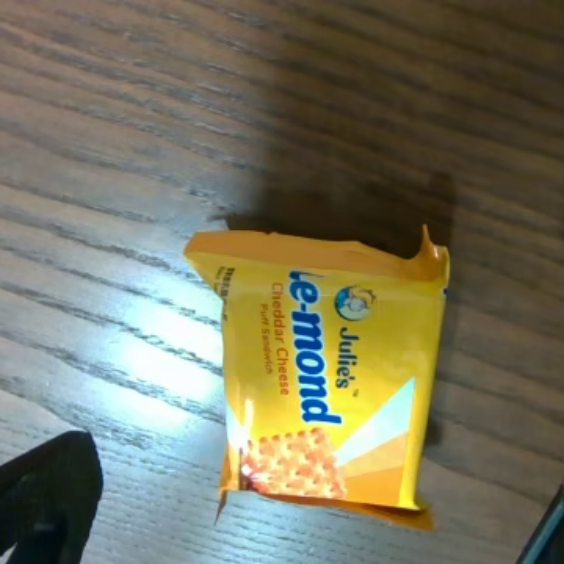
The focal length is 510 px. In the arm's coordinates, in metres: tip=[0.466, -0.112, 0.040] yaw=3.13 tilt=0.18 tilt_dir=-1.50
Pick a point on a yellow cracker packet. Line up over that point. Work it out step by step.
Yellow cracker packet: pixel (332, 304)
Where the gripper would land: (325, 402)
Gap right in the picture ≈ 0.002 m
Gap up in the picture ≈ 0.024 m
Picture right, in the arm's axes = (cos(yaw), sin(yaw)) = (cos(3.13), sin(3.13)) = (-1.000, 0.012)
Picture up, in the arm's axes = (-sin(yaw), cos(yaw)) = (-0.012, -1.000)
Move = gap right × picture right + gap up × picture up = 0.002 × (-1.000, 0.012) + 0.024 × (-0.012, -1.000) = (-0.002, -0.024) m
Goal = tip + move = (0.466, -0.112) + (-0.002, -0.024) = (0.464, -0.136) m
Distance to move = √((-0.002)² + (-0.024)²) = 0.024 m
Lined up before the move (within 0.02 m)? 0.024 ≥ 0.02, so no
